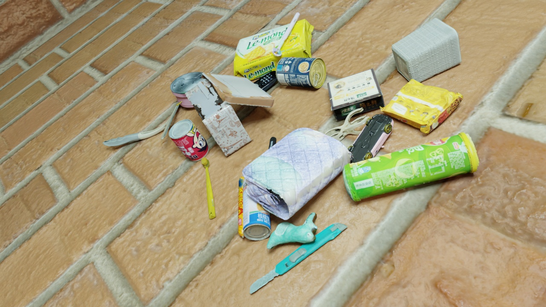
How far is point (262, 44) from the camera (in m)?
1.106
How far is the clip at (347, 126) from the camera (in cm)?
85.5
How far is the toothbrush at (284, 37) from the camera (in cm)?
109.5
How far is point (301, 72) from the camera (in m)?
0.975
